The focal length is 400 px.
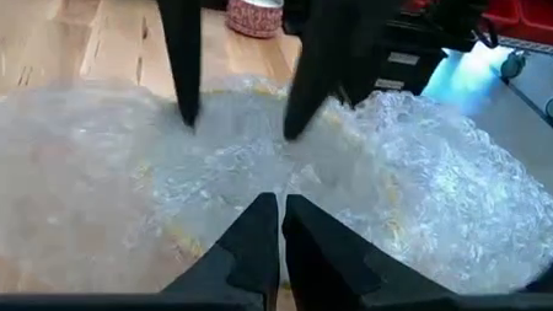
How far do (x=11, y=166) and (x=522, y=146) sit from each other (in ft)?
6.754

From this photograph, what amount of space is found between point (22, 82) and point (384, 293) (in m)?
0.291

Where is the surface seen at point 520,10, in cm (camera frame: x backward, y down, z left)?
(-182.9, -64.8, -108.3)

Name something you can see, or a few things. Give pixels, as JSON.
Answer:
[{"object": "bubble-wrapped mug", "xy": [256, 176]}]

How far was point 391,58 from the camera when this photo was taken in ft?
1.733

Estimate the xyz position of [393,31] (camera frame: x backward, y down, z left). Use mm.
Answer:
(-508, -156, -147)

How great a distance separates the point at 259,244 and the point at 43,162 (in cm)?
18.8

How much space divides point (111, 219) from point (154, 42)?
0.208m

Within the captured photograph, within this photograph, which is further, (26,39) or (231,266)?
(26,39)

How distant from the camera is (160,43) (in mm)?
352

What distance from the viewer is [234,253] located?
71 mm

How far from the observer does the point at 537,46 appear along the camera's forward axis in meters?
1.926

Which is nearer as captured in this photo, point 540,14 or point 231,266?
point 231,266

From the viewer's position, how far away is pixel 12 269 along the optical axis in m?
0.173

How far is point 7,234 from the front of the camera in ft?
0.602

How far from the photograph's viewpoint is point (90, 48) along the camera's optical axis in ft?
1.042

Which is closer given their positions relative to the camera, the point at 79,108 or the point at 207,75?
the point at 79,108

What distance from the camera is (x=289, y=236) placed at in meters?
0.092
